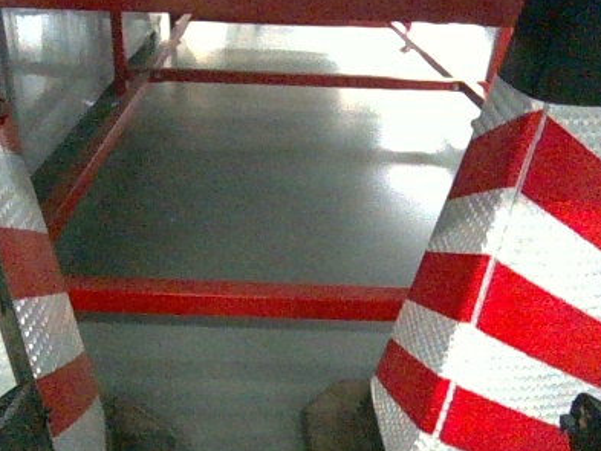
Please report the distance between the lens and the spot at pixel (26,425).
The spot at pixel (26,425) is at a depth of 3.9 inches.
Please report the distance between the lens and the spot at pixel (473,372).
The spot at pixel (473,372) is at a depth of 22.4 inches.
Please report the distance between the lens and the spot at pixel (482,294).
The spot at pixel (482,294) is at a depth of 21.5 inches.
